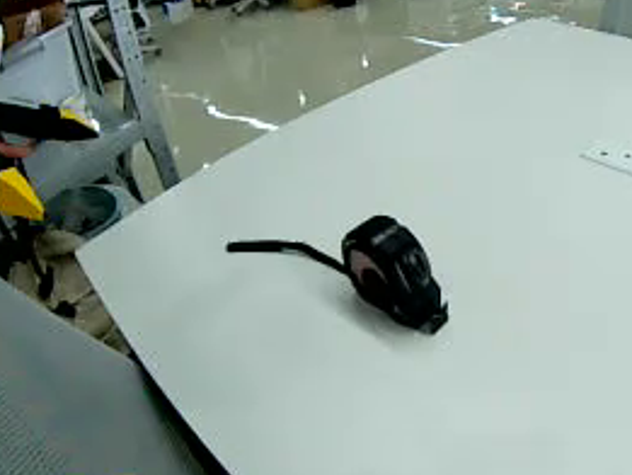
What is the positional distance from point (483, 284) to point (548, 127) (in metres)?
0.351

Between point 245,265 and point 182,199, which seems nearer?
point 245,265

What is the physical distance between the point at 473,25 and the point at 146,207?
3.679 metres

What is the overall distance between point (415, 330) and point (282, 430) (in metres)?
0.148

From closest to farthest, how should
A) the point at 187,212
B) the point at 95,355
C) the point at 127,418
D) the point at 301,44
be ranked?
the point at 127,418 < the point at 95,355 < the point at 187,212 < the point at 301,44

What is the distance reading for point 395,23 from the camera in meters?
4.065

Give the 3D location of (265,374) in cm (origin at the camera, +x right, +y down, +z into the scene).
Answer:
(-4.8, 12.0, 44.8)

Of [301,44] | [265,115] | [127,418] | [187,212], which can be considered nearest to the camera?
[127,418]

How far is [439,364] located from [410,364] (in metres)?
0.025

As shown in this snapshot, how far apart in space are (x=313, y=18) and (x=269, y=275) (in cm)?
458.4

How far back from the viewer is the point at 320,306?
50.0 centimetres

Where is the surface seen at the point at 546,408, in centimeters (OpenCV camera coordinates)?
(17.4, 13.4, 35.4)

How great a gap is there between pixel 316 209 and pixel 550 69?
0.576m

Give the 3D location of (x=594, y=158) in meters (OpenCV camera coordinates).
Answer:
(0.366, -0.109, 0.607)

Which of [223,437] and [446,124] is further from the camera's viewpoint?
[446,124]

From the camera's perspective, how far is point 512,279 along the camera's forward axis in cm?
47.2

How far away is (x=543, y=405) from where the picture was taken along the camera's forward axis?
1.172 feet

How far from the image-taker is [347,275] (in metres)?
0.527

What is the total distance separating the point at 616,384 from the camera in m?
0.352

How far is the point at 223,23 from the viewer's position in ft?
17.267

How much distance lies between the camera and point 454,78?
0.894 meters

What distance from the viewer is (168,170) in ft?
4.117

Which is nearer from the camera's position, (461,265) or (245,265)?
(461,265)
